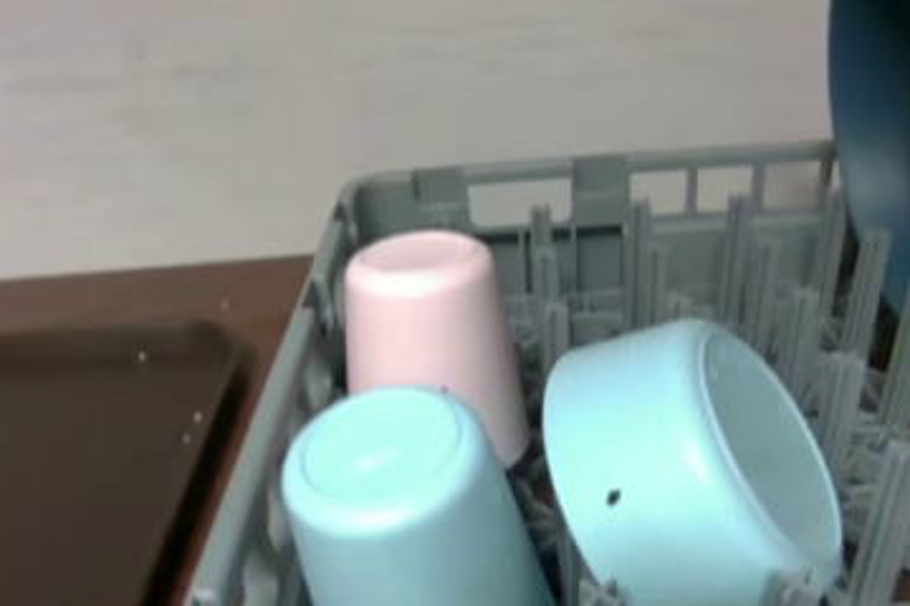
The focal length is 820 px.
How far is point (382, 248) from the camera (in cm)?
31.8
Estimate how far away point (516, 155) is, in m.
0.590
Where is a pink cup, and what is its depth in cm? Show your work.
Location: (425, 319)
Edges: (346, 370), (510, 340)
Span in the image = √((510 - 346)² + (370 - 340)²) = 167 px
Real span ≈ 6.3 cm
Distance = focal length × real span / span in the image = 820 × 6.3 / 167 = 30.9 cm
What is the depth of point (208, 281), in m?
0.603
